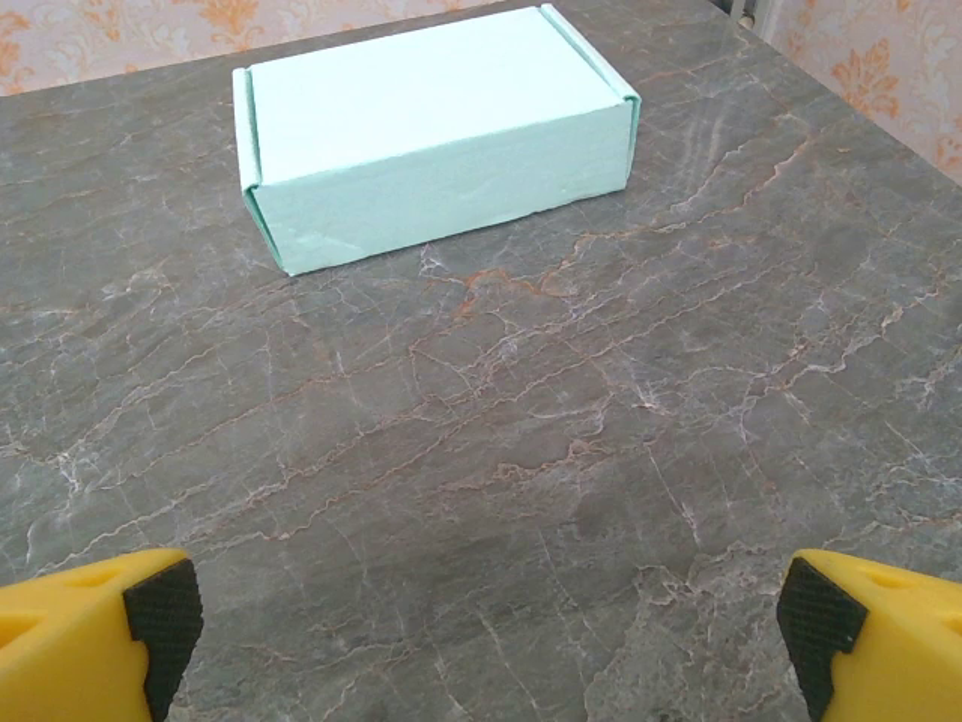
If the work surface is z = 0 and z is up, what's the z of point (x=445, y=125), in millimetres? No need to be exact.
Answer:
42
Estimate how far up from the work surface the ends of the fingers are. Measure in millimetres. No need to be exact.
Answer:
66
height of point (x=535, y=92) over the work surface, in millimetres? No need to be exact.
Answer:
42
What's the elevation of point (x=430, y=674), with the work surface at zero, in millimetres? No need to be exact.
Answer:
0
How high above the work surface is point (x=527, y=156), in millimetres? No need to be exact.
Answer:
28
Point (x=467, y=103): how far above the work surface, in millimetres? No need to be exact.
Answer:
42
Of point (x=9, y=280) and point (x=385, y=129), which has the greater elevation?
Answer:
point (x=385, y=129)
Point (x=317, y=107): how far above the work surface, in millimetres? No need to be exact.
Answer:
42
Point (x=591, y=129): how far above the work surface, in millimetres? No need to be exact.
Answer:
33
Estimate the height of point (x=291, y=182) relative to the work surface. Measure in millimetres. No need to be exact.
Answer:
40
